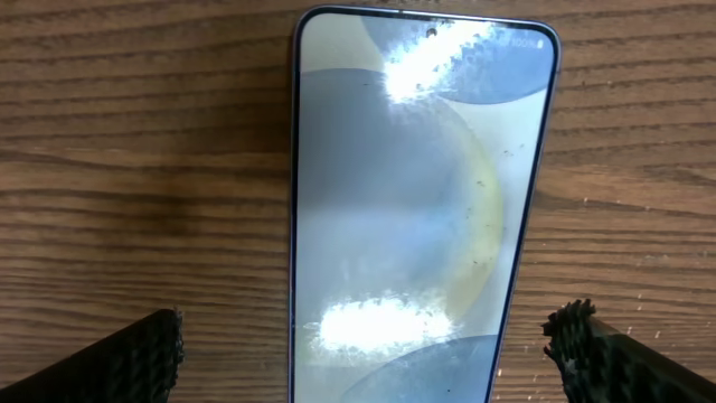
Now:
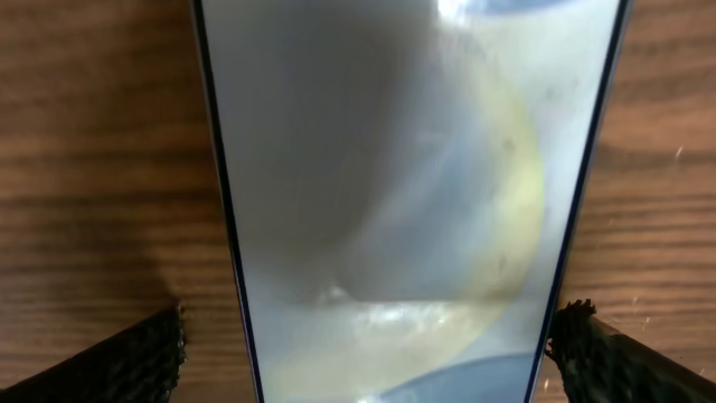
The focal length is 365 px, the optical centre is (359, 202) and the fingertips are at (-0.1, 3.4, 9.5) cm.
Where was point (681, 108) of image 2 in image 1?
[584, 171]
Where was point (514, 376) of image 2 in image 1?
[477, 361]
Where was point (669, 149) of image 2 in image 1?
[578, 198]
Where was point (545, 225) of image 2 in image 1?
[503, 239]
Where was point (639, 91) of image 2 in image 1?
[557, 158]
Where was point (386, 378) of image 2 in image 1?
[388, 351]
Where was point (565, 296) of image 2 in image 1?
[515, 296]
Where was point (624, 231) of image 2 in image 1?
[553, 253]
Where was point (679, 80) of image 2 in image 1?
[582, 153]
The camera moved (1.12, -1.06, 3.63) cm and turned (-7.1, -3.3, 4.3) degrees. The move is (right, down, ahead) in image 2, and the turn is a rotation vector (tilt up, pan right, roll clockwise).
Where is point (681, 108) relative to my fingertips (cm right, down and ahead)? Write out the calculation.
In image 1: (584, 171)
Lens distortion: small
Without the rotation = (584, 171) rotated by (7.1, 3.3, -4.3) degrees = (615, 104)
Parallax in x = 615 - 681 = -66 px
Pixels from centre = 615 - 359 = 256 px
Depth = (focal length · move right - pixels from centre · move ahead) / parallax = (365 · 1.12 - 256 · 3.63) / (-66) = (408.8 - 929.28) / (-66) = -520.48 / (-66) = 7.9 cm
Right of the camera ≈ 7.1 cm
Down from the camera ≈ -2.1 cm
Offset = (right, down, depth) - fingertips = (7.1, -2.1, 7.9) - (-0.1, 3.4, 9.5) = (7.2, -5.5, -1.6) cm
Between the fingers? no
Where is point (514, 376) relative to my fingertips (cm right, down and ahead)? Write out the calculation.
In image 1: (477, 361)
Lens distortion: small
Without the rotation = (477, 361) rotated by (7.1, 3.3, -4.3) degrees = (505, 303)
Parallax in y = 303 - 376 = -73 px
Pixels from centre = 303 - 202 = 101 px
Depth = (focal length · move down - pixels from centre · move ahead) / parallax = (365 · (-1.06) - 101 · 3.63) / (-73) = (-386.9 - 366.63) / (-73) = -753.53 / (-73) = 10.3 cm
Right of the camera = (x - centre x) · depth / focal length = (514 - 359) · 10.3 / 365 = 4.4 cm
Down from the camera = (y - centre y) · depth / focal length = (376 - 202) · 10.3 / 365 = 4.9 cm
Offset = (right, down, depth) - fingertips = (4.4, 4.9, 10.3) - (-0.1, 3.4, 9.5) = (4.5, 1.5, 0.8) cm
Between the fingers? maybe
